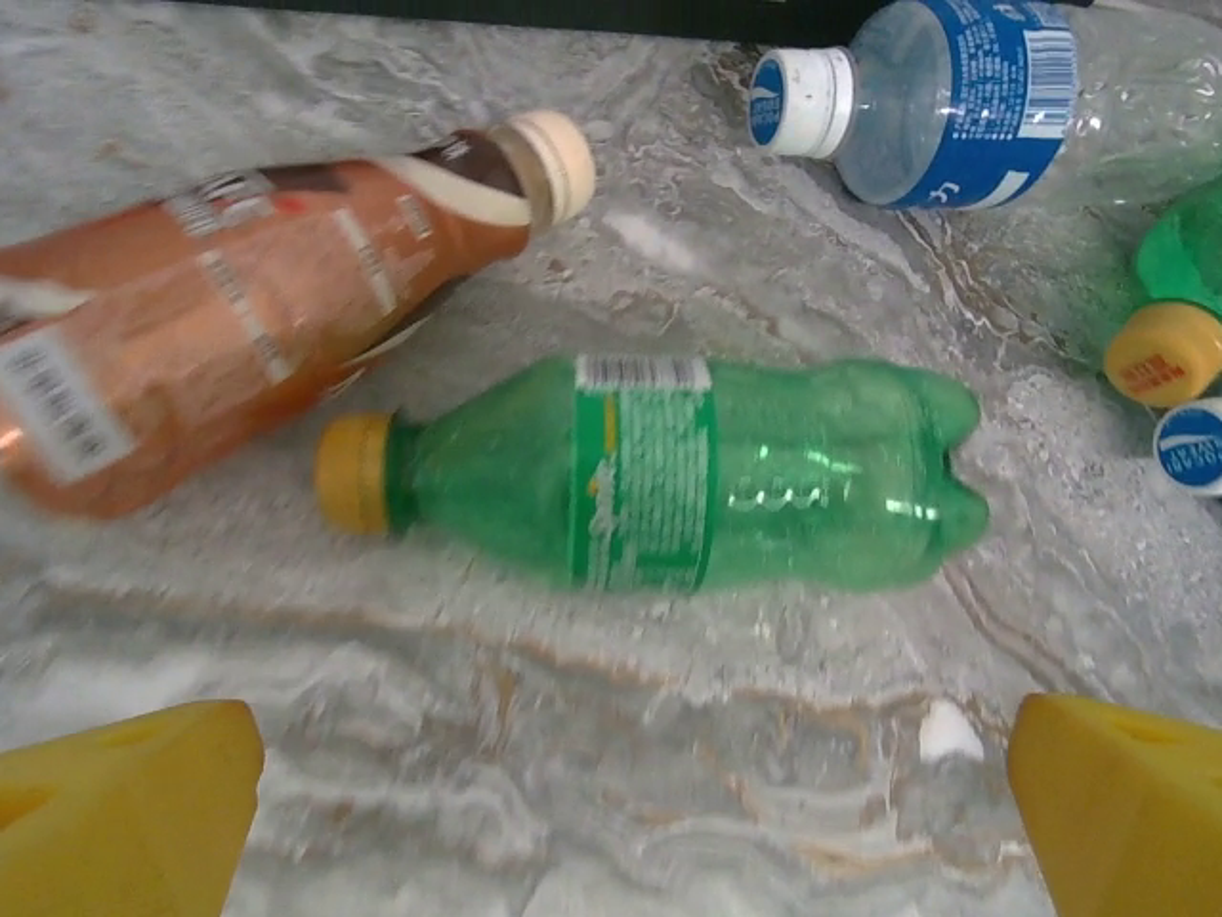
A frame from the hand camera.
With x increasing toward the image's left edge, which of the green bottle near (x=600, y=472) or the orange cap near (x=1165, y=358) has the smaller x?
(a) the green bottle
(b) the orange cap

(b) the orange cap

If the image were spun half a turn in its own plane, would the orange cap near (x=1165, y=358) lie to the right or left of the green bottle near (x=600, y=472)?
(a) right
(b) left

(b) left

